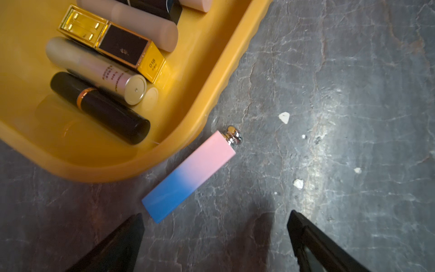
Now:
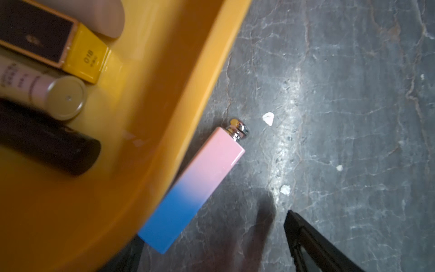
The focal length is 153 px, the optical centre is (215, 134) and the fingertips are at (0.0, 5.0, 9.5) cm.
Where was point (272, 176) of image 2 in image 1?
[286, 169]
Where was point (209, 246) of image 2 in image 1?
[223, 224]
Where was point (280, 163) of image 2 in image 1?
[294, 158]
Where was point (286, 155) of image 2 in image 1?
[301, 151]
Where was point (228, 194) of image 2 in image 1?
[244, 179]
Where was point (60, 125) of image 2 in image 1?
[128, 107]
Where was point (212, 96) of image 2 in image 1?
[236, 95]
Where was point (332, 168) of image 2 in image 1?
[349, 169]
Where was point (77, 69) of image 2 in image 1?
[144, 70]
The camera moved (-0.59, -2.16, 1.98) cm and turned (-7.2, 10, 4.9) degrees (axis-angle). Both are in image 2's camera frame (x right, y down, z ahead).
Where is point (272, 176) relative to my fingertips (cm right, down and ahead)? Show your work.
Match in image 1: (286, 169)
Lens distortion: small
With the camera's turn undone = (286, 169) rotated by (7.2, -10, -4.9) degrees = (256, 143)
Parallax in y = 143 - 176 = -33 px
Pixels from centre = 143 - 134 = 9 px
Depth = (focal length * move down - pixels from centre * move ahead) / parallax = (153 * (-2.16) - 9 * 1.98) / (-33) = (-330.48 - 17.82) / (-33) = -348.3 / (-33) = 10.6 cm
Right of the camera ≈ 3.9 cm
Down from the camera ≈ 2.6 cm
From the fingertips = (right, down, depth) - fingertips = (3.9, 2.6, 10.6) - (0.0, 5.0, 9.5) = (3.9, -2.4, 1.1) cm
Between the fingers? no
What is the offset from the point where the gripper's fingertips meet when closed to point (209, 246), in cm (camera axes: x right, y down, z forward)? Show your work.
Match in image 1: (223, 224)
Lens distortion: small
With the camera's turn undone = (223, 224) rotated by (7.2, -10, -4.9) degrees = (203, 200)
Parallax in y = 200 - 246 = -46 px
Pixels from centre = 200 - 134 = 66 px
Depth = (focal length * move down - pixels from centre * move ahead) / parallax = (153 * (-2.16) - 66 * 1.98) / (-46) = (-330.48 - 130.68) / (-46) = -461.16 / (-46) = 10.0 cm
Right of the camera ≈ -0.4 cm
Down from the camera ≈ 6.9 cm
From the fingertips = (right, down, depth) - fingertips = (-0.4, 6.9, 10.0) - (0.0, 5.0, 9.5) = (-0.4, 1.9, 0.5) cm
Between the fingers? no
